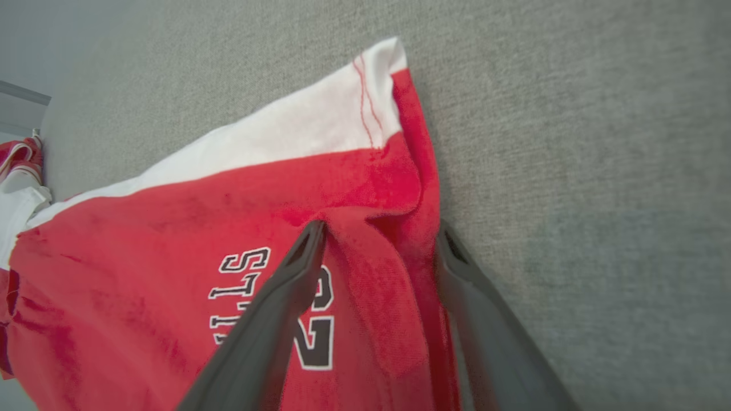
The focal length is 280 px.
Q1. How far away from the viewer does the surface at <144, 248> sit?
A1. 5.6in

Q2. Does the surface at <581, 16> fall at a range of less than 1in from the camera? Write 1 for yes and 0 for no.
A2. 0

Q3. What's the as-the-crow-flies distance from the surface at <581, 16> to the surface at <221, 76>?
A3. 6.3in

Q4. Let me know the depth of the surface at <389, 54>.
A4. 3.3in

